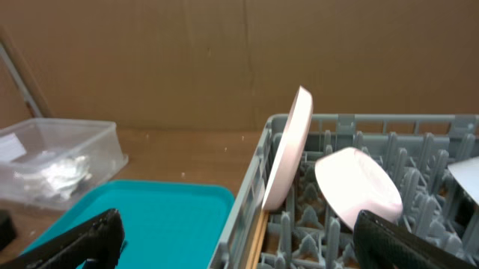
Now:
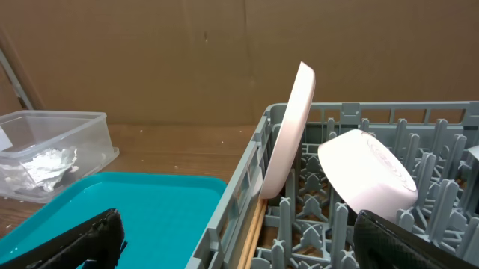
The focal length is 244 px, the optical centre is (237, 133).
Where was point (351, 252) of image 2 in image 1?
[341, 264]
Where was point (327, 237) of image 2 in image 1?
[323, 243]
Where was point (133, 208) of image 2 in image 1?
[146, 216]
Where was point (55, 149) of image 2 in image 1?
[69, 157]
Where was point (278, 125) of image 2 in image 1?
[279, 135]
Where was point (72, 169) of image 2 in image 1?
[86, 177]
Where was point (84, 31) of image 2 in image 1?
[90, 41]
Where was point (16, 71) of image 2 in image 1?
[24, 78]
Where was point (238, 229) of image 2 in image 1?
[244, 238]
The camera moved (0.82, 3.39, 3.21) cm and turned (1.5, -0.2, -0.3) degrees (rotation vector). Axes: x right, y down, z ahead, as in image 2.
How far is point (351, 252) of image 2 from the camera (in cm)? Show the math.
In image 1: (341, 264)
Lens distortion: small
Without the rotation = (341, 264) rotated by (-1.5, 0.2, 0.3) degrees = (343, 273)
Disparity in y = 273 - 252 = 21 px
Pixels from centre = 273 - 133 = 140 px
Depth = (focal length · move down - pixels from centre · move ahead) / disparity = (244 · 3.39 - 140 · 3.21) / 21 = (827.16 - 449.4) / 21 = 377.76 / 21 = 18.0 cm
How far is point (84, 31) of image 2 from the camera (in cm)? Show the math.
In image 1: (90, 41)
Lens distortion: small
Without the rotation = (90, 41) rotated by (-1.5, 0.2, 0.3) degrees = (93, 48)
Disparity in y = 48 - 31 = 17 px
Pixels from centre = 48 - 133 = -85 px
Depth = (focal length · move down - pixels from centre · move ahead) / disparity = (244 · 3.39 - (-85) · 3.21) / 17 = (827.16 - (-272.85)) / 17 = 1100.01 / 17 = 64.7 cm
